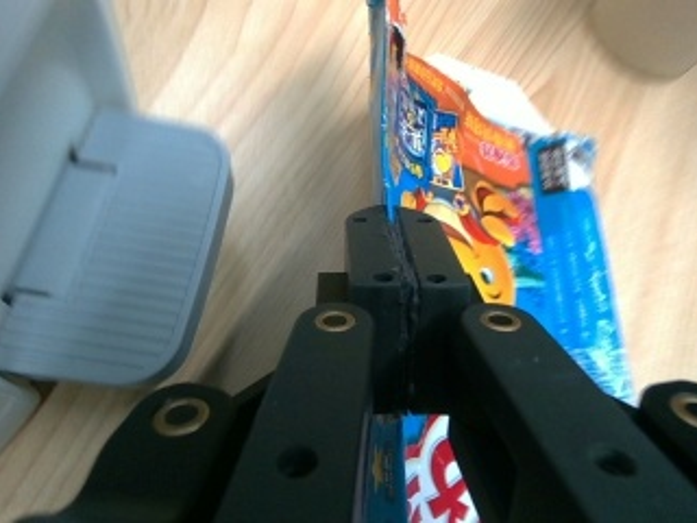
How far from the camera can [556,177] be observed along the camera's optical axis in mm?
169

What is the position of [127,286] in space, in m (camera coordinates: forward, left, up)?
(0.109, 0.051, -0.006)

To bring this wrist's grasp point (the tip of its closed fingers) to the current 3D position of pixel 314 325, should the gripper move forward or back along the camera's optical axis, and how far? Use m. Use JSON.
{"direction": "back", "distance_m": 0.034}

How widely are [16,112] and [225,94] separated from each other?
96 millimetres

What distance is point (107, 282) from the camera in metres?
0.109

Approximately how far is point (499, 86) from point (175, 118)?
0.126 m

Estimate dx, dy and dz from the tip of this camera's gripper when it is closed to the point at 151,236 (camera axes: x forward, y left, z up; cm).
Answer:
(0.3, 5.9, 0.8)

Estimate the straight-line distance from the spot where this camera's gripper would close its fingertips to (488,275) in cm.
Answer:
5.7

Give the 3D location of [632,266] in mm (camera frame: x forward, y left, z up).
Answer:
(173, -105, -2)

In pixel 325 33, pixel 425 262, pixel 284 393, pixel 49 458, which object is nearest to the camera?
pixel 284 393

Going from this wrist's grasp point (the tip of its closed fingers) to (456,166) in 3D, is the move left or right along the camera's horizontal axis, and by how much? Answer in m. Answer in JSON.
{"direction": "right", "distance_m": 0.026}

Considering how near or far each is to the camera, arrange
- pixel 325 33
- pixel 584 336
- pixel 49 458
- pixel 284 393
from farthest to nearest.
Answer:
pixel 325 33 → pixel 584 336 → pixel 49 458 → pixel 284 393

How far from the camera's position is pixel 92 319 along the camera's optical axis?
0.346ft

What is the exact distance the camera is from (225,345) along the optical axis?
0.138 meters

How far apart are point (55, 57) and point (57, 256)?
0.140ft

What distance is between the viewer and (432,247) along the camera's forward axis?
10.0 centimetres

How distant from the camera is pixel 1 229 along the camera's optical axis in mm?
92

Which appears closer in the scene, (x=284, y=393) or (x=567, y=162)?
(x=284, y=393)

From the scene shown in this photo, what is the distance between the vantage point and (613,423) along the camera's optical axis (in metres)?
0.055

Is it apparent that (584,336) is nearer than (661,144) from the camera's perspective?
Yes

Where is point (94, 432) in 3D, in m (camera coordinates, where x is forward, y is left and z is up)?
(0.124, 0.066, -0.045)

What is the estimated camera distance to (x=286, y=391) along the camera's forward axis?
62mm

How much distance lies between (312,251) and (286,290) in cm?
1.6

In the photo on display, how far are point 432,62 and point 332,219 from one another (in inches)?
3.35

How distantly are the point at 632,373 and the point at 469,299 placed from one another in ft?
0.347

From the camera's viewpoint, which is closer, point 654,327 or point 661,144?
point 654,327

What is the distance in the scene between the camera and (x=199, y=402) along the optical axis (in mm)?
63
